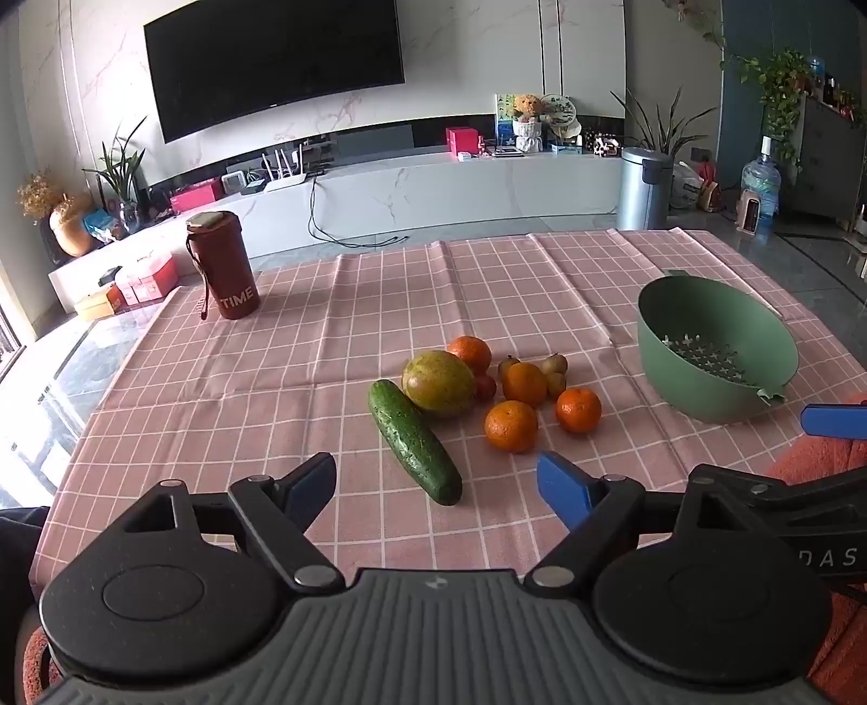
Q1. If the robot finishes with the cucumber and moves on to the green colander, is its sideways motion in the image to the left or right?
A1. right

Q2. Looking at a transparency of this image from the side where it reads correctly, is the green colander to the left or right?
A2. right

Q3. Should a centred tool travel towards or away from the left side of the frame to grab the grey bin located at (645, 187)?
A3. away from

